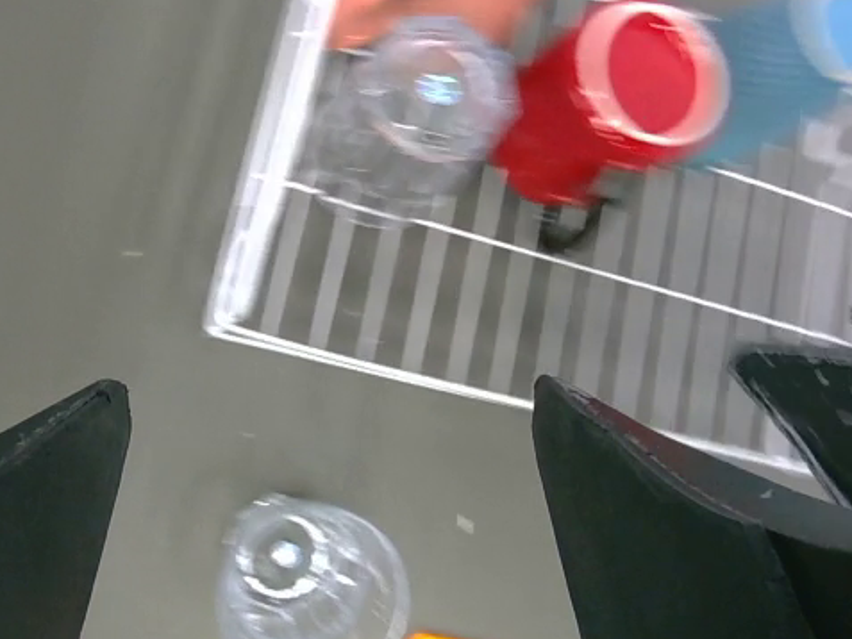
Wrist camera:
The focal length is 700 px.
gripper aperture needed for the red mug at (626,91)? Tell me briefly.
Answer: Close to 72 millimetres.
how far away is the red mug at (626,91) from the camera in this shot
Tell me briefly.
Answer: Roughly 321 millimetres from the viewpoint.
